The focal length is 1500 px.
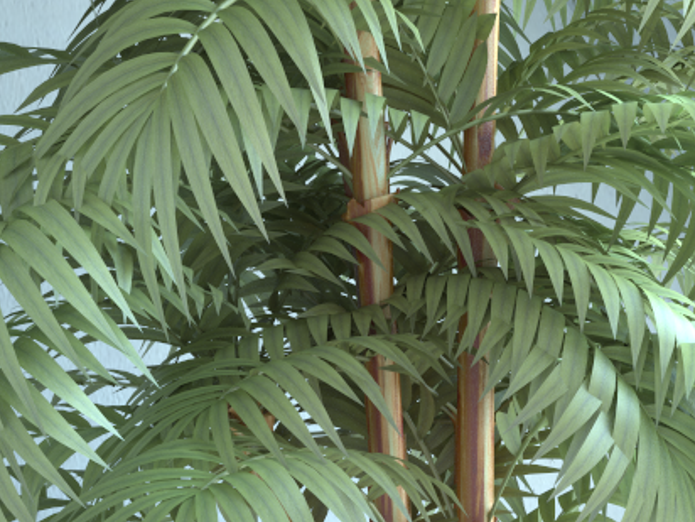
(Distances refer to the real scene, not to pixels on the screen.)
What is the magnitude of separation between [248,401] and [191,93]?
18 centimetres

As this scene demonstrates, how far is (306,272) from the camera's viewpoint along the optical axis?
1.02m

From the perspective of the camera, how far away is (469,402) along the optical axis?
107cm

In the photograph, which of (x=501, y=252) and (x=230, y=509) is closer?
(x=230, y=509)

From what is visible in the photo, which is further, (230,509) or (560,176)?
(560,176)

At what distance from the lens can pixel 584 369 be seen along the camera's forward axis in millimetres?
892

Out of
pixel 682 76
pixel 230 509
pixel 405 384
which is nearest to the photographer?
pixel 230 509

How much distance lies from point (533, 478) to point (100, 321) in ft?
5.74

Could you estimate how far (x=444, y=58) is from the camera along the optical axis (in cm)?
106

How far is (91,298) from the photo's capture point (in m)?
0.75

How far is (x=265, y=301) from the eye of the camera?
1.16 m

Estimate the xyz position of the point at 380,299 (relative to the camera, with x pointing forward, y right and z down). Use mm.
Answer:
(1038, 23, 27)

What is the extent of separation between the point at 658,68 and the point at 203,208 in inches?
20.2

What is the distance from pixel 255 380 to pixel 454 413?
10.8 inches

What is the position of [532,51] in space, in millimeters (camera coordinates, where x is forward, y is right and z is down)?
(1190, 148, -168)

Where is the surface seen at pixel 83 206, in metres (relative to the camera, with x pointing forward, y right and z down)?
(0.80, -0.14, -0.03)

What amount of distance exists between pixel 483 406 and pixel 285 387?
23cm

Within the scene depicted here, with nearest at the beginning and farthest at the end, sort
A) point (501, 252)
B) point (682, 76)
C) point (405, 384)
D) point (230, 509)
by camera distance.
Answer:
point (230, 509) < point (501, 252) < point (405, 384) < point (682, 76)

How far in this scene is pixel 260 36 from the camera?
0.83 metres

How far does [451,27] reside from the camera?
1.04 m

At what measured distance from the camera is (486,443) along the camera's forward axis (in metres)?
1.07

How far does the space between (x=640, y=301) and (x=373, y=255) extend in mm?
194
